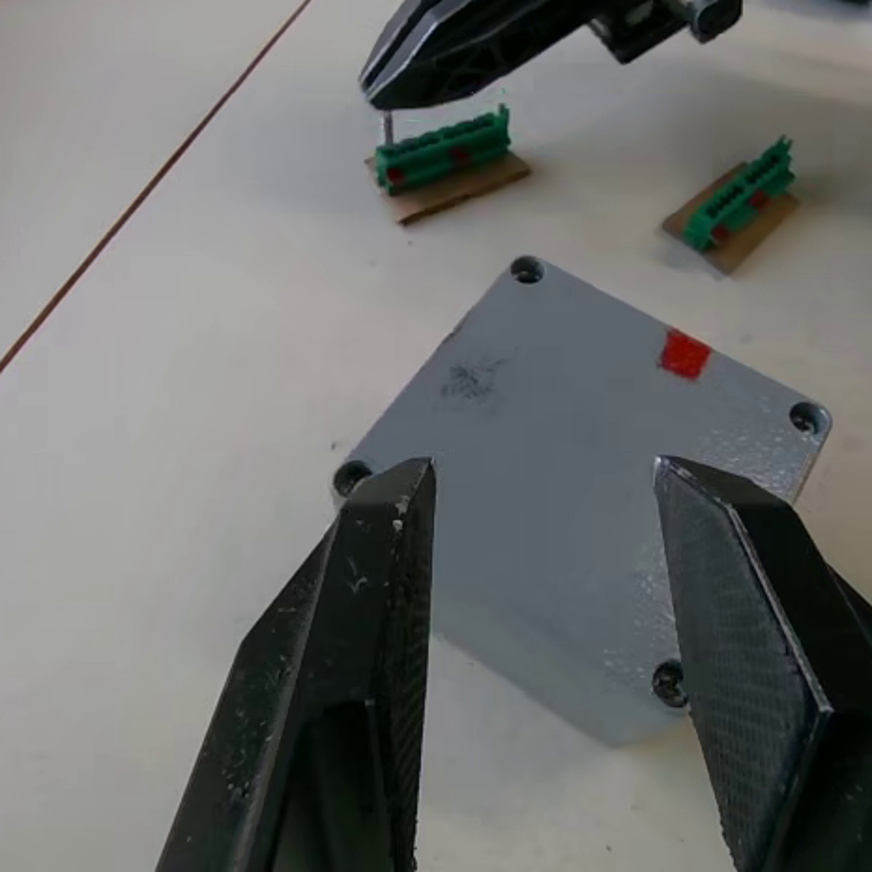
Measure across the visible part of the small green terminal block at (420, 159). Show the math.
Physical span ≈ 4.6 cm
Edge pixels: (374, 175), (507, 130)
Span in pixels = √((507 − 374)² + (175 − 130)²) = 140 px
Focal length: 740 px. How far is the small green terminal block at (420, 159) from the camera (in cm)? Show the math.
Distance from the camera = focal length × physical span / span in pixels = 740 × 4.6 / 140 = 24.3 cm
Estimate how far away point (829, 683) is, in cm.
5.8
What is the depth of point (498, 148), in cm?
24.1
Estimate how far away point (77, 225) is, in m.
0.226
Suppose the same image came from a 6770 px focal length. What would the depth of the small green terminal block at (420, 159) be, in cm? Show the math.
Distance from the camera = focal length × physical span / span in pixels = 6770 × 4.6 / 140 = 222.4 cm
